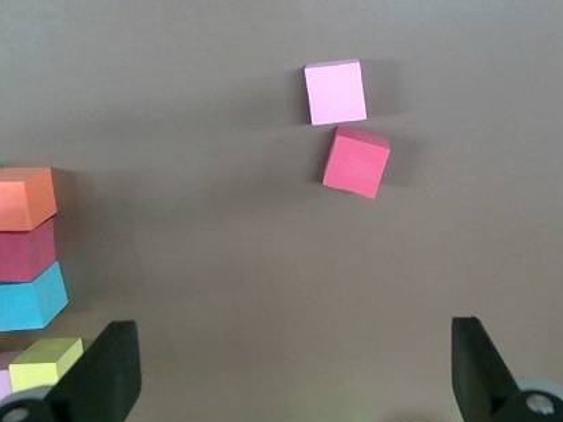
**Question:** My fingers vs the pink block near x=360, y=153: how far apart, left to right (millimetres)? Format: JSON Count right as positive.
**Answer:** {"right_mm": 46}

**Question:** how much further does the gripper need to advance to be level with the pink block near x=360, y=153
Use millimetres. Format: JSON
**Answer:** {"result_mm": 418}

